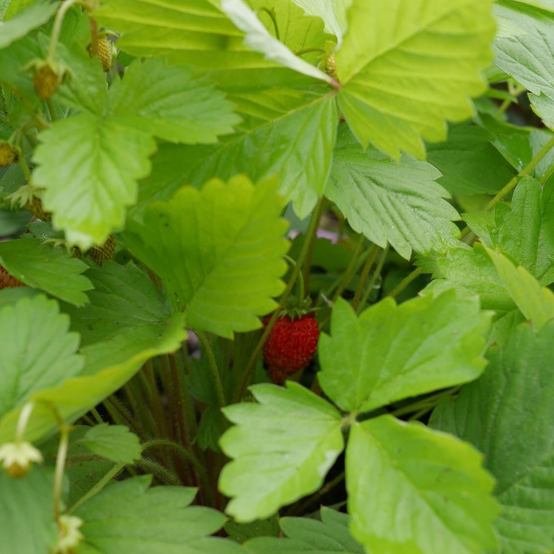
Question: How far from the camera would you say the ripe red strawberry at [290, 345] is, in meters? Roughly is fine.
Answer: Its depth is about 0.23 m.

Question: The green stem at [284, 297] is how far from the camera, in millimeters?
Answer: 230 mm, roughly.

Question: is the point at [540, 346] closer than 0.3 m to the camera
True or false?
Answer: True.

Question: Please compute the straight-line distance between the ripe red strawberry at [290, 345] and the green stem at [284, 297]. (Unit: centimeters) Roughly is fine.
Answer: Approximately 1 cm.

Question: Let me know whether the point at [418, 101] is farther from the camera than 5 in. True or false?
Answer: True.

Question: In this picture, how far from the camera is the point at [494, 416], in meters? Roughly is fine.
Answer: 0.18 m.

